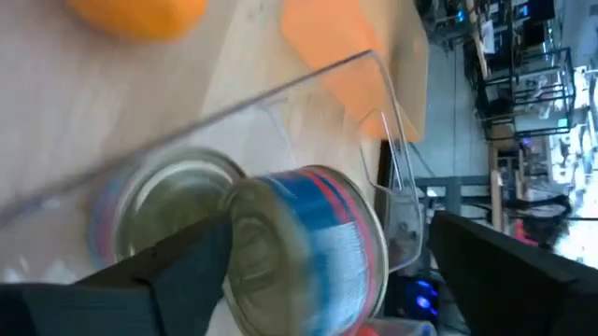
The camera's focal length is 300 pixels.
**Which lies nearer to the arm's fingertips, the orange at (150, 20) or the can at (308, 274)?**
can

